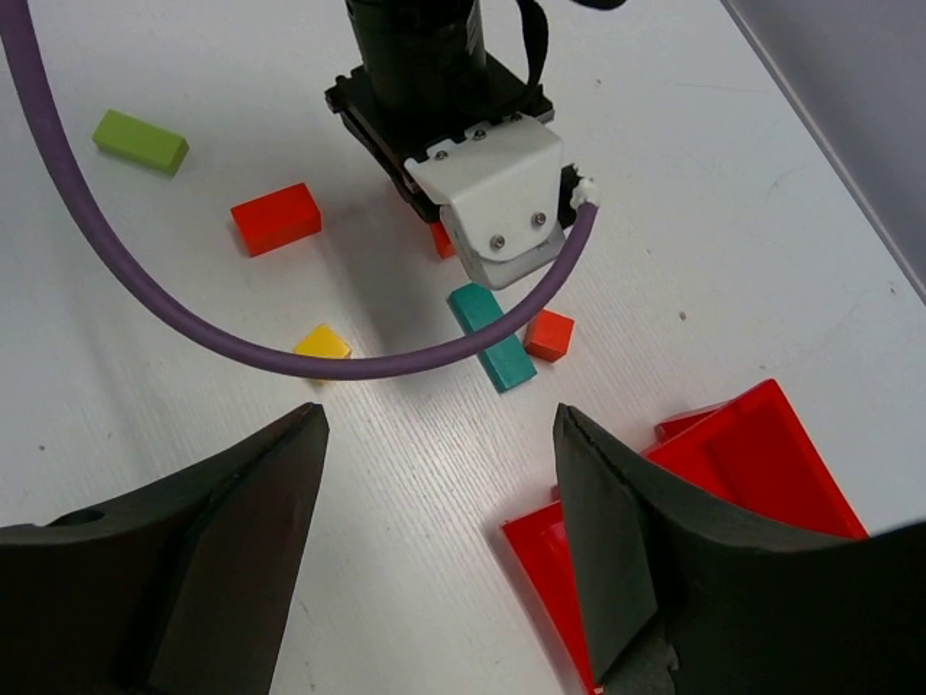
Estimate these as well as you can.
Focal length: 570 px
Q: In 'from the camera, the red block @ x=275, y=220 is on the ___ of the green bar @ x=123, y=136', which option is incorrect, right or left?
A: Left
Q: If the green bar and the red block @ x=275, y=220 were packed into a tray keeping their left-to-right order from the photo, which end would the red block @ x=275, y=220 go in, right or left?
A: Right
